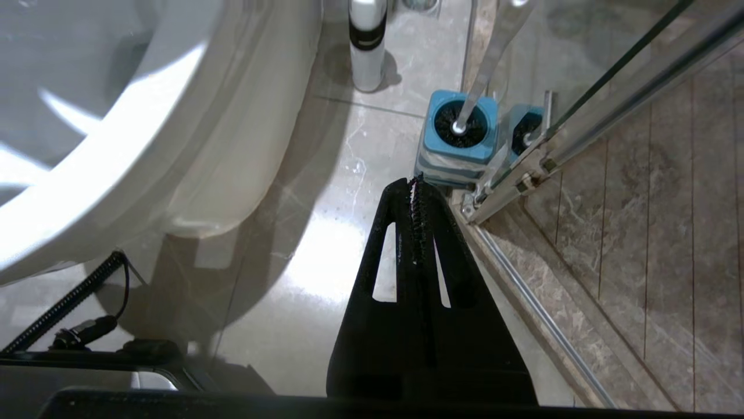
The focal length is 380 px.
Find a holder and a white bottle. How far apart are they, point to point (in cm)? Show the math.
Holder: pixel (460, 131), depth ≈ 50.4 cm
White bottle: pixel (368, 46), depth ≈ 54.4 cm
Difference across the image ≈ 18.0 cm
Depth difference = 54.4 - 50.4 = 4.0 cm
Straight-line distance = √(difference across the image² + depth difference²) = √(18.0² + 4.0²) = 18.4 cm
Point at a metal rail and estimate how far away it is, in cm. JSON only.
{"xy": [583, 121], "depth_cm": 28.2}
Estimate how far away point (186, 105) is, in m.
0.282
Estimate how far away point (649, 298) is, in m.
0.568
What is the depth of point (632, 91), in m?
0.231
